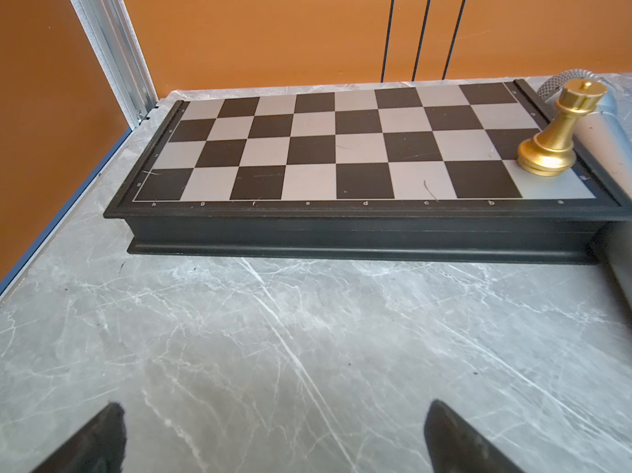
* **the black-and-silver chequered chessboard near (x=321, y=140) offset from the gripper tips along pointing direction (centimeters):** 19
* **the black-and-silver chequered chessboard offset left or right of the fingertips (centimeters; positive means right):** 4
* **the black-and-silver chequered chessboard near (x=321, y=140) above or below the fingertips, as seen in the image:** above
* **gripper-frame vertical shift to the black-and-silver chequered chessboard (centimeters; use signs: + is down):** -5
